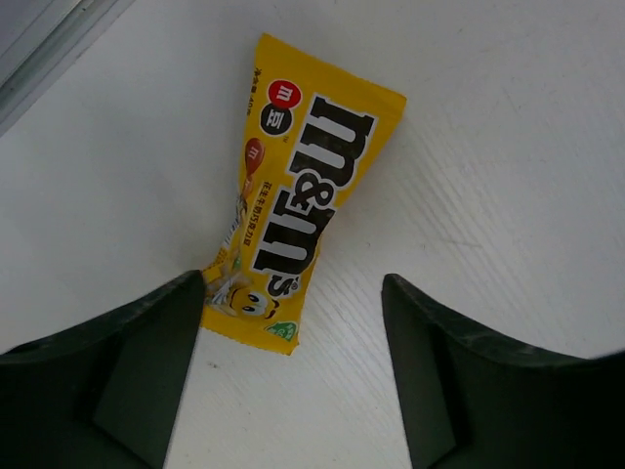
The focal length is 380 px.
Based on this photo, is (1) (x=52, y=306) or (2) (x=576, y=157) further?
(1) (x=52, y=306)

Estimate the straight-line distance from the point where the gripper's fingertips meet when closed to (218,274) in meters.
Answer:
0.039

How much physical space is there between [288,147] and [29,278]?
0.167 meters

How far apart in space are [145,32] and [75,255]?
4.62 inches

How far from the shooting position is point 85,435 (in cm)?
7.3

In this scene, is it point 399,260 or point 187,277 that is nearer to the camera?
point 187,277

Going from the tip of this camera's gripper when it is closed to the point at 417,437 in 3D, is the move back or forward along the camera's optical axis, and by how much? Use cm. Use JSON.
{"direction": "back", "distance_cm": 4.7}

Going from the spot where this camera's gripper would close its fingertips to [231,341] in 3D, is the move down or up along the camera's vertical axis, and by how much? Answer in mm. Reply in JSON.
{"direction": "down", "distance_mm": 39}

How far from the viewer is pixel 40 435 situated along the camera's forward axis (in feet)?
0.210

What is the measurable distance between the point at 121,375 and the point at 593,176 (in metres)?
0.193

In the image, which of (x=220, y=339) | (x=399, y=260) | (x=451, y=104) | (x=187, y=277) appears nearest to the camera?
(x=187, y=277)

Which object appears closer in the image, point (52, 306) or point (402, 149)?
point (402, 149)

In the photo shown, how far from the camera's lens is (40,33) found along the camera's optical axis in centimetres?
17.5

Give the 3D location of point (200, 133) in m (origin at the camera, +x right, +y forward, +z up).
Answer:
(-0.048, 0.177, 0.048)

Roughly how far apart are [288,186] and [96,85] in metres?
0.106

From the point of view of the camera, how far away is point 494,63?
15.6 cm

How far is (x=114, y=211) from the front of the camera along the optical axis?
192mm

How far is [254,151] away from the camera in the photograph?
15.2cm

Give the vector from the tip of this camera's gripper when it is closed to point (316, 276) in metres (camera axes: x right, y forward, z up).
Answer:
(0.011, 0.042, -0.002)

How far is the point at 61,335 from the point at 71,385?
0.85 inches

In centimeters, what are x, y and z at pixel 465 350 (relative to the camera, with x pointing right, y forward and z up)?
(3.1, 7.4, -2.2)

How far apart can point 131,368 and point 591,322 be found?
203 millimetres

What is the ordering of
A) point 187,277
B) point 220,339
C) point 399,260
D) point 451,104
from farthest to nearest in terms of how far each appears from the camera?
1. point 220,339
2. point 399,260
3. point 451,104
4. point 187,277

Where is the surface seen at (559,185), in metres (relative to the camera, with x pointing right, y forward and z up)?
(0.112, 0.167, 0.023)

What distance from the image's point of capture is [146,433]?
0.326 feet

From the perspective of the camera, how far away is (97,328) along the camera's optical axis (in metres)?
0.089

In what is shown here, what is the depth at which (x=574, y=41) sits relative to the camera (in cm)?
15.1
